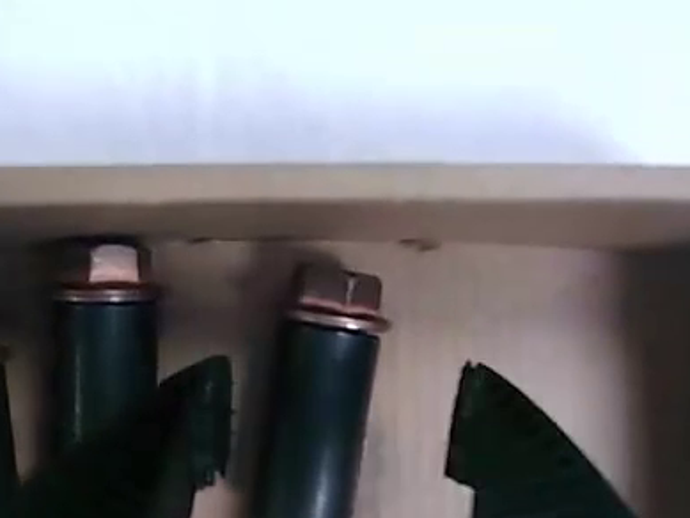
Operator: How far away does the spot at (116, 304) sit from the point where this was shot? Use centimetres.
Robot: Close to 12.8 centimetres.
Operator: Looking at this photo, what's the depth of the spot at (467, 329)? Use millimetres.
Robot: I'd estimate 152 millimetres.
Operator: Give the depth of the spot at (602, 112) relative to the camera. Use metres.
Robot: It's about 0.155 metres away.
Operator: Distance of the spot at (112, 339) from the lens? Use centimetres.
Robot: Approximately 12.8 centimetres.
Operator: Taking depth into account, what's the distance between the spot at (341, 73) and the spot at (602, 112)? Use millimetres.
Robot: Around 50 millimetres, point to point.
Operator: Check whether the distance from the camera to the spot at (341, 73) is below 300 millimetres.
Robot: Yes
